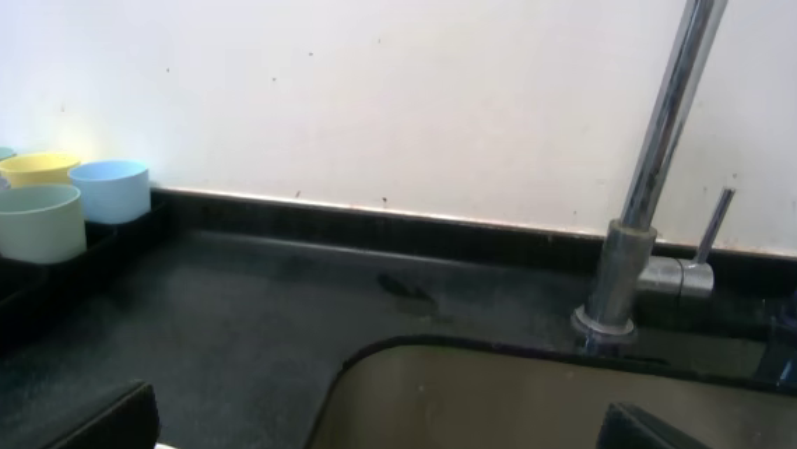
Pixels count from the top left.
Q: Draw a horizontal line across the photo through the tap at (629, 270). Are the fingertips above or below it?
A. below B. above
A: A
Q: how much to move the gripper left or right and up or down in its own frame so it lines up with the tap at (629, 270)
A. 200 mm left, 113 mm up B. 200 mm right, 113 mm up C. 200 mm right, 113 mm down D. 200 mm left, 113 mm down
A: C
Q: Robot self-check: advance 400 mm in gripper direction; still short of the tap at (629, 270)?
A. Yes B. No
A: B
